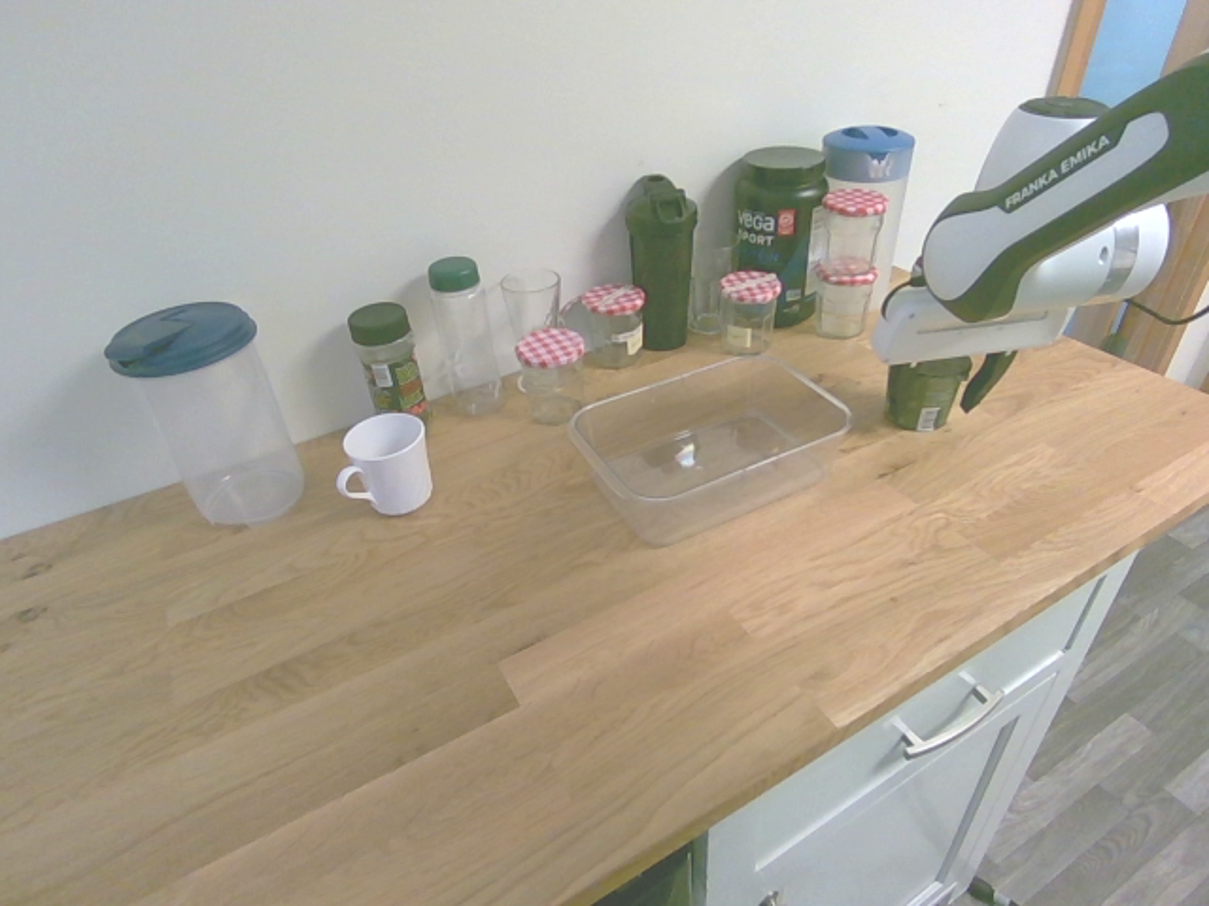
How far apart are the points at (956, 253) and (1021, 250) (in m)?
0.05
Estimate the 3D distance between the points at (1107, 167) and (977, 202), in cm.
10.5
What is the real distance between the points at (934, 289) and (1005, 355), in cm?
25.6
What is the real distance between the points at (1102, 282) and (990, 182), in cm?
13.4
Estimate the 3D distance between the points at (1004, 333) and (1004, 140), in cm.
20.7
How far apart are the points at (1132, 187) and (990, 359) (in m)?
0.38
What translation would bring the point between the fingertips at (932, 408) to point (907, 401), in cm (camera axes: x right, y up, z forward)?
-4.2, 0.6, -3.4
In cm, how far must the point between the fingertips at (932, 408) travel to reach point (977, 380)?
5.6
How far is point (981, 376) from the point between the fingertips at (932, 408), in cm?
6.1
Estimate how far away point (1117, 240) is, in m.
0.54
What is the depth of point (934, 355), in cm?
75.7
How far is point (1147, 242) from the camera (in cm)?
54.6
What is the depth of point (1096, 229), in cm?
47.0
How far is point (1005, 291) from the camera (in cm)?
54.5
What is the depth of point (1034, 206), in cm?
49.3
